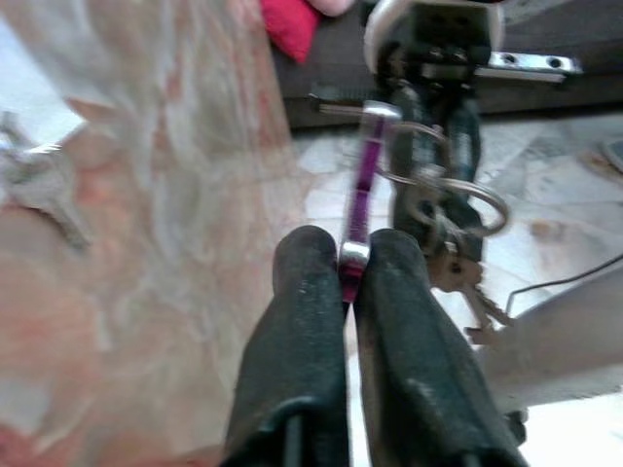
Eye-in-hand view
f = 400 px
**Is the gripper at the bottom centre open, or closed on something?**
closed on something

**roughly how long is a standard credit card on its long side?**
about 8.6 cm

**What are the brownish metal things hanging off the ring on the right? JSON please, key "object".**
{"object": "keys"}

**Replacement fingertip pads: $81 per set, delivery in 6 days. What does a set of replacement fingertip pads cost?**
A set of replacement fingertip pads costs $81.

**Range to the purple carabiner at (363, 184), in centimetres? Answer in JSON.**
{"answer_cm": 9.9}

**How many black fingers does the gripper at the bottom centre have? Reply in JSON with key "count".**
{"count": 2}

